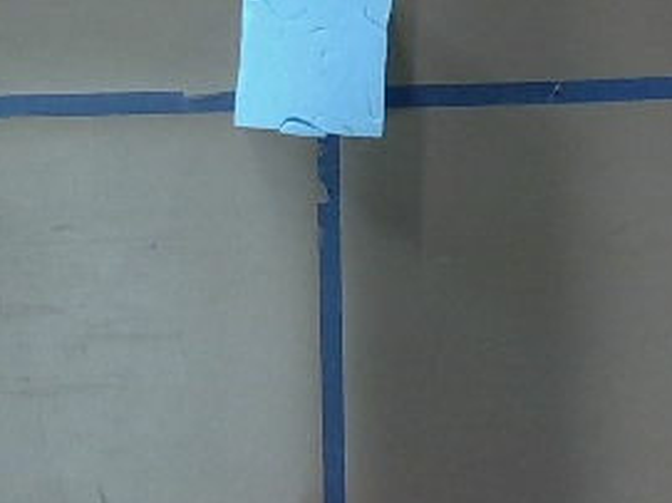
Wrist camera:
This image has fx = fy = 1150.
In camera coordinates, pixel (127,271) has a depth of 0.515 m.
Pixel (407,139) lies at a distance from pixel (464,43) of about 0.049 m.
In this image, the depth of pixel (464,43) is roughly 0.503 m.
